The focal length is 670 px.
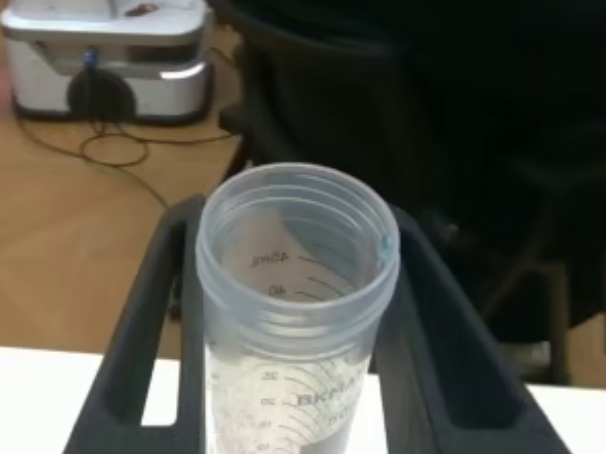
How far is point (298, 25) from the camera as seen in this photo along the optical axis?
0.668m

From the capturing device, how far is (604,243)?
80.8 cm

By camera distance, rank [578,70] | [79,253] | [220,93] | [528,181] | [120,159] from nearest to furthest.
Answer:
[578,70]
[528,181]
[79,253]
[120,159]
[220,93]

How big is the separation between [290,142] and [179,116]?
106.8cm

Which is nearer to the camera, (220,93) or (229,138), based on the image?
(229,138)

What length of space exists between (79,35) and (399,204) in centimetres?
129.0

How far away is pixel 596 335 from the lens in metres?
1.419

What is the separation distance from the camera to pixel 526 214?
0.758 meters

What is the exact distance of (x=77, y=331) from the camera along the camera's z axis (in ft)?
4.257

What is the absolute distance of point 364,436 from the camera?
0.364 meters

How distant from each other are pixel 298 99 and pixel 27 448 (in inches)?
24.58

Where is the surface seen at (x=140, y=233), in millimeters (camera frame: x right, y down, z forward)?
(-389, 15, 1555)

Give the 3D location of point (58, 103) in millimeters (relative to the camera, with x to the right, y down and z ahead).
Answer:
(-712, -359, 1873)

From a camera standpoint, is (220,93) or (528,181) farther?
(220,93)

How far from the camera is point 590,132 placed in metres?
0.706

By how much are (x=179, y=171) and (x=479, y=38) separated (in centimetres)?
125.6

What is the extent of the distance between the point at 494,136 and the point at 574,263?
0.808 ft

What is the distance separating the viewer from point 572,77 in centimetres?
63.1

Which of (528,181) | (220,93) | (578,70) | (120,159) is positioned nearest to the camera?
(578,70)

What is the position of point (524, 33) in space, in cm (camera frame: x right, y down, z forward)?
(18.7, -16.4, 59.7)

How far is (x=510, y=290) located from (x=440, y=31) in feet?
1.150

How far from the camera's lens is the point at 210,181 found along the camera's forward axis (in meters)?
1.740

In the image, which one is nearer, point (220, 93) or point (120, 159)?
point (120, 159)
